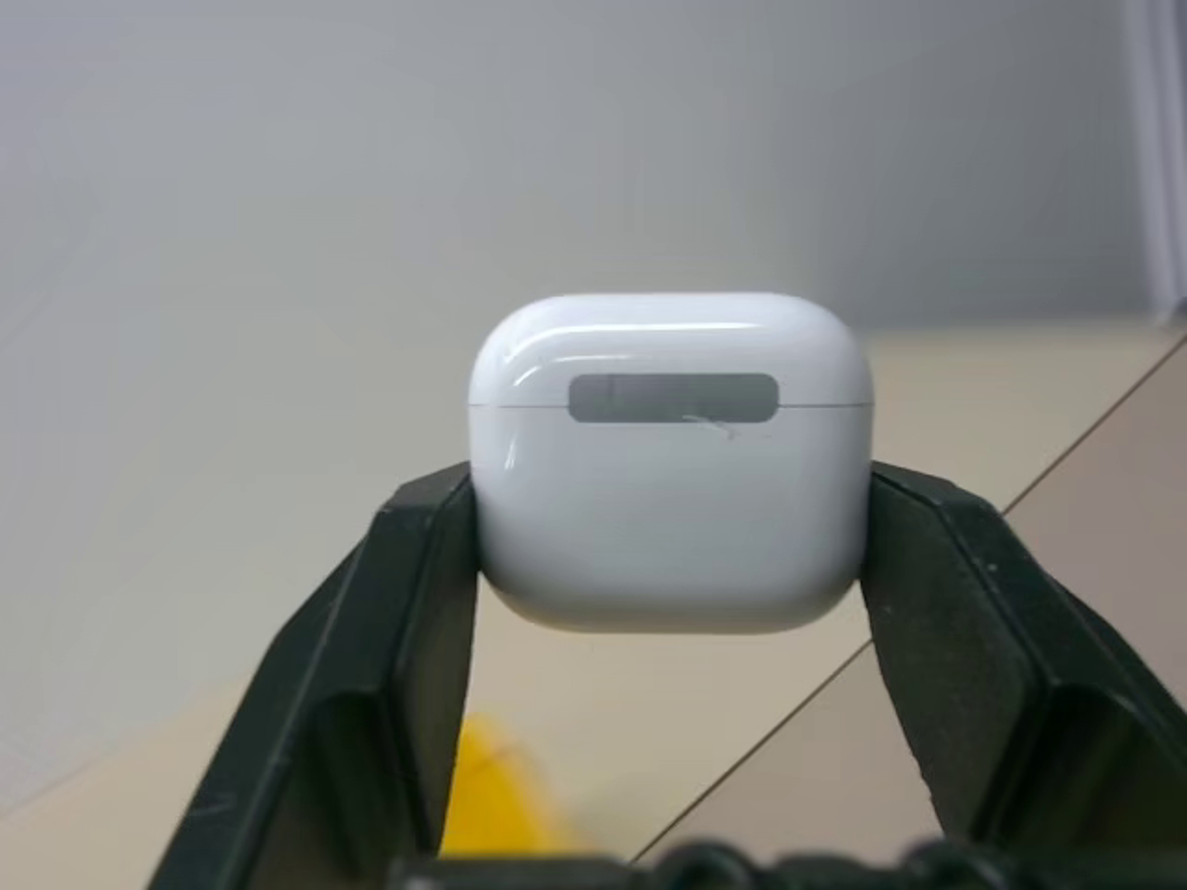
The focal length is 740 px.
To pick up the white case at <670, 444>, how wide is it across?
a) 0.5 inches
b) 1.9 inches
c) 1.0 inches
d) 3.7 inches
b
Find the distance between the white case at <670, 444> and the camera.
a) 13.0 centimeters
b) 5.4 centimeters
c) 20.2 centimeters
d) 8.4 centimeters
d
